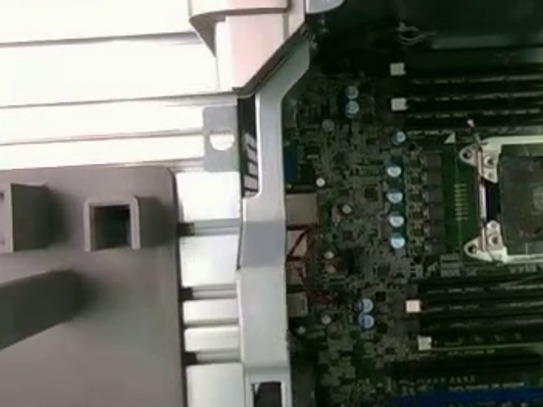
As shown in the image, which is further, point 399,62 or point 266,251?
point 399,62

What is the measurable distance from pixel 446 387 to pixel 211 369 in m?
0.143

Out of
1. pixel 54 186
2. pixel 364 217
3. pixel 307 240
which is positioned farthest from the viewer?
pixel 54 186

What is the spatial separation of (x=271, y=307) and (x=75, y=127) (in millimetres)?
234

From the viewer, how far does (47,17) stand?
0.395 m

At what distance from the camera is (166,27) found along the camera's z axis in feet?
1.275

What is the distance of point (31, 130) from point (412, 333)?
264 mm

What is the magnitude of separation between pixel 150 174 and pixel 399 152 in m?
0.152

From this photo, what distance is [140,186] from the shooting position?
386 millimetres

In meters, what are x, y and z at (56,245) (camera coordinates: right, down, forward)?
(-0.130, 0.025, 0.389)

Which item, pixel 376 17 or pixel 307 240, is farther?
pixel 307 240

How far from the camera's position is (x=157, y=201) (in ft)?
1.262

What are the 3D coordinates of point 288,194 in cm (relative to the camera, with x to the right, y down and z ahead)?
(1.0, -0.5, 33.6)

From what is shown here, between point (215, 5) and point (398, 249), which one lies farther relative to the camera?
point (398, 249)

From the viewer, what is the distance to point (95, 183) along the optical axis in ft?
1.273

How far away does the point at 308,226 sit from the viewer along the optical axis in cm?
33.6

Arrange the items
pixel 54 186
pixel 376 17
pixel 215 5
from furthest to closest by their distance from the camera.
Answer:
pixel 54 186, pixel 376 17, pixel 215 5

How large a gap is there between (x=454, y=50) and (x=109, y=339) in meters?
0.272

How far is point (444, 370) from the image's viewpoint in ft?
1.164

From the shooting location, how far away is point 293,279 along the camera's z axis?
347 mm

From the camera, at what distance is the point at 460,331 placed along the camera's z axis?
0.353 m

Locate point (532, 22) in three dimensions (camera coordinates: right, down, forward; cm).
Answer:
(13.4, -9.3, 30.1)

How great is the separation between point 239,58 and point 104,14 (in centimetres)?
20.9
